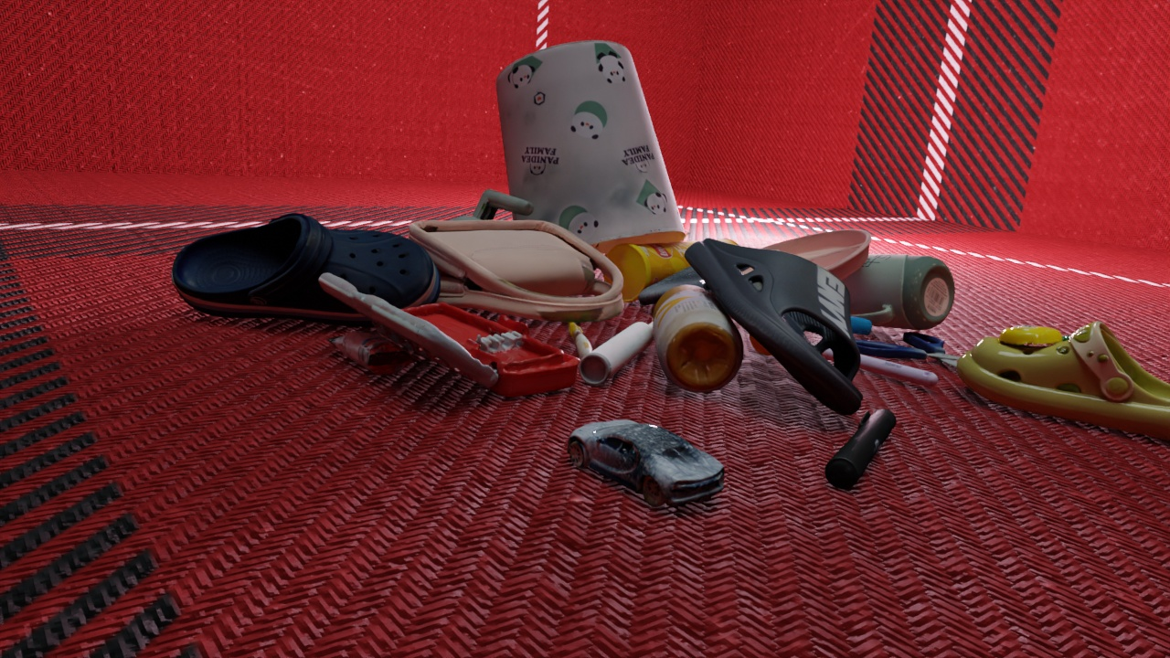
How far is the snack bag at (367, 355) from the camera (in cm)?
67.5
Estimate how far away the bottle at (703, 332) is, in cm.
73.6
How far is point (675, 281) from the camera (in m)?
0.956
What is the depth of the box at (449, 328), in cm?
67.9
